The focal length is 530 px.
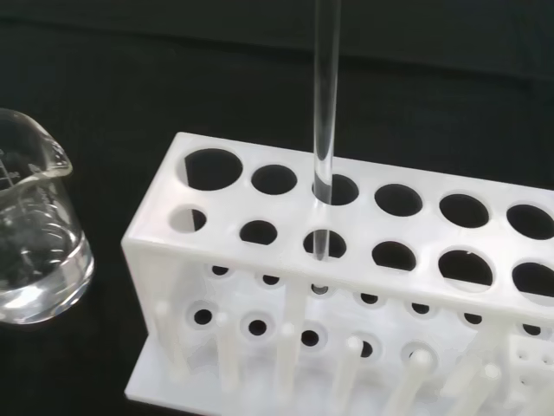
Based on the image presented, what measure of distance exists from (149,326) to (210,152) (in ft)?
0.307

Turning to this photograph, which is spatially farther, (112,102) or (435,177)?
(112,102)

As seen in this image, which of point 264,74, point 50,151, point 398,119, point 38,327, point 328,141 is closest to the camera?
point 328,141

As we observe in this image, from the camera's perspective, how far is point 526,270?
12.45 inches

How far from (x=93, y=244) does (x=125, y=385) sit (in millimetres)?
94

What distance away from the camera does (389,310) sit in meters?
0.291

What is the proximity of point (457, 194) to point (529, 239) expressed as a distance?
1.43 inches

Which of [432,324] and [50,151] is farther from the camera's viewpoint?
[432,324]

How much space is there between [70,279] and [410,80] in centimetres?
30.5

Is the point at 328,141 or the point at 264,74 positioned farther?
the point at 264,74

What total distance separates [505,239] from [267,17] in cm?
35.2

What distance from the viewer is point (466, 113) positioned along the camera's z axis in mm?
413

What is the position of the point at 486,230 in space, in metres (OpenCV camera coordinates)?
(0.088, 0.009, 0.226)

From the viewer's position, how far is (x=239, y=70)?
17.45 inches

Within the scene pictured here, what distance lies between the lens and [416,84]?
1.431 ft

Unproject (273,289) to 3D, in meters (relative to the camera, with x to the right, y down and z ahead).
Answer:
(-0.003, 0.046, 0.299)

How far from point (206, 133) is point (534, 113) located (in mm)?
254

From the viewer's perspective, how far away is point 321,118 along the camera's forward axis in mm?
195

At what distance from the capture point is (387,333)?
0.927 ft

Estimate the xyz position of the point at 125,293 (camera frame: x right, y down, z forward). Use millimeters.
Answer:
(-87, 48, 301)

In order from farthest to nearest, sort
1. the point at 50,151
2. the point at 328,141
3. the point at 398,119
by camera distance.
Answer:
the point at 398,119
the point at 50,151
the point at 328,141

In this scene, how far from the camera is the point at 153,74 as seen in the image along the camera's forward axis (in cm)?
43.6

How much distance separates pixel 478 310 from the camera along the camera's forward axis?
203 mm
